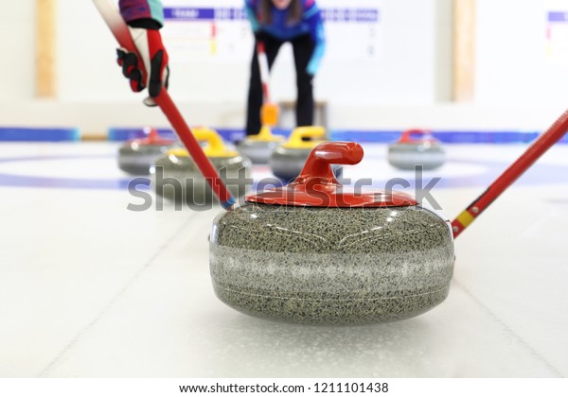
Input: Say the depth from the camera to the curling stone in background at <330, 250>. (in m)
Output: 1.22m
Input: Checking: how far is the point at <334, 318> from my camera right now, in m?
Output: 1.22m
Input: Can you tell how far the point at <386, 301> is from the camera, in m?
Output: 1.23m
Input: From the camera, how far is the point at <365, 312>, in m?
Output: 1.22m
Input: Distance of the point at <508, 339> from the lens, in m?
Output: 1.27m
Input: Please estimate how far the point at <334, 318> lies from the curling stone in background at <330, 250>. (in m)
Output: 0.08m
